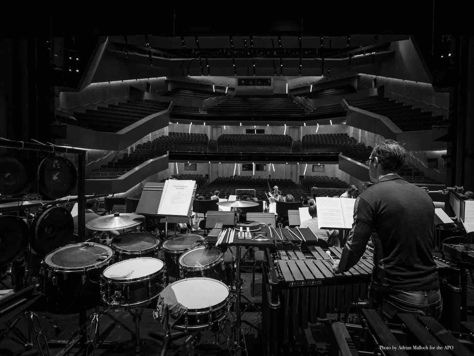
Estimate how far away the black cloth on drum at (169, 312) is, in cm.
192.5
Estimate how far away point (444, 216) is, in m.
4.270
